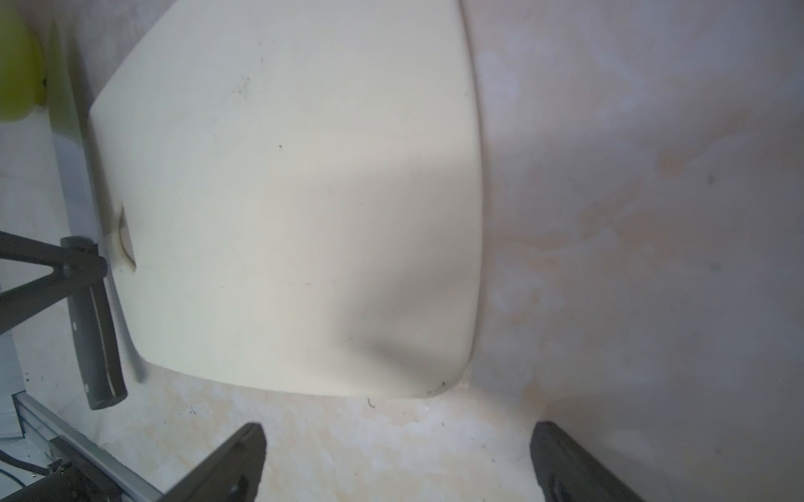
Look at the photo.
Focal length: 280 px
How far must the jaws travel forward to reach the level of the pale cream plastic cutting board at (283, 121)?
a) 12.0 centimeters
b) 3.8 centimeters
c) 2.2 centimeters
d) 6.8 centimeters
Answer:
d
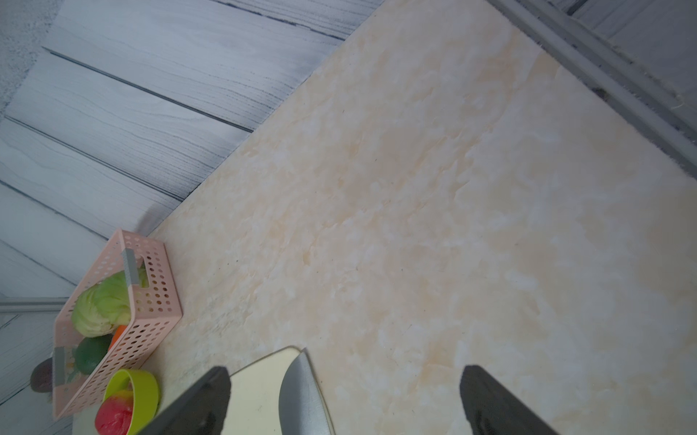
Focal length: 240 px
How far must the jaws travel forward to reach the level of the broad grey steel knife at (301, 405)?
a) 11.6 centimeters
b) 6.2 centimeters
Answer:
a
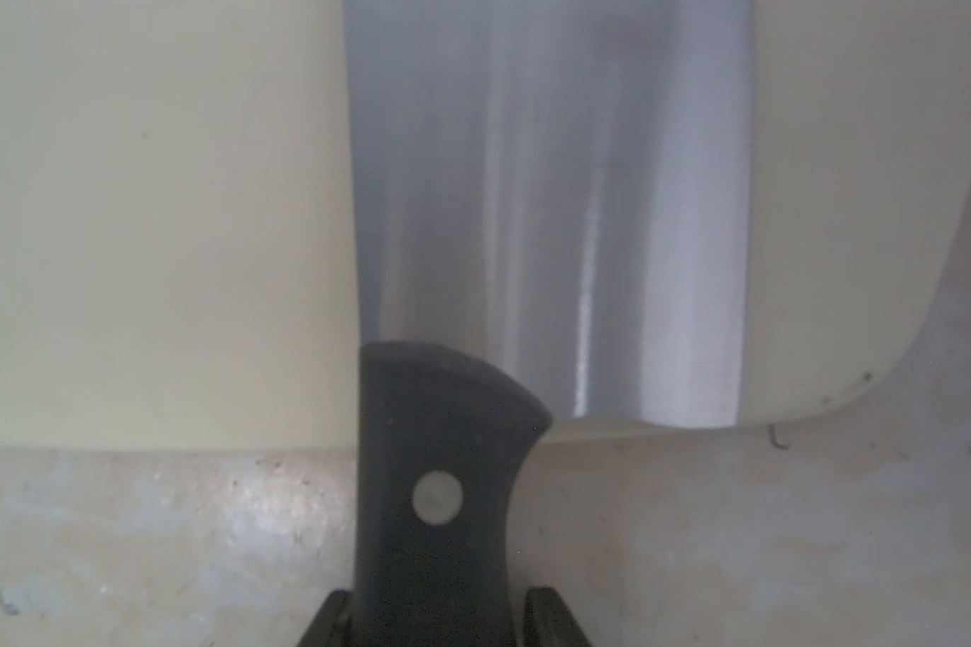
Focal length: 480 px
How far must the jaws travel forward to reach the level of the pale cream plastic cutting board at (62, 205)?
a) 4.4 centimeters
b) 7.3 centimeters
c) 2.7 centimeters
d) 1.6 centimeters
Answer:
c
